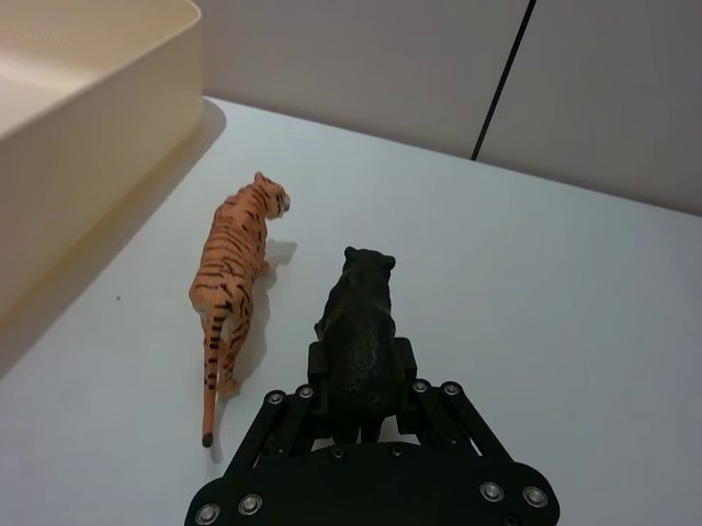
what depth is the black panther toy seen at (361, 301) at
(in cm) 16.3 centimeters.
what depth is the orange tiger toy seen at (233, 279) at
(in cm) 16.7 centimeters.
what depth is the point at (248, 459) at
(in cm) 12.4 centimeters.
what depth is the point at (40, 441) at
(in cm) 16.2 centimeters.
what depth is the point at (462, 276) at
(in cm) 26.5 centimeters.
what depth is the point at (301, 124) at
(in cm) 35.6 centimeters.
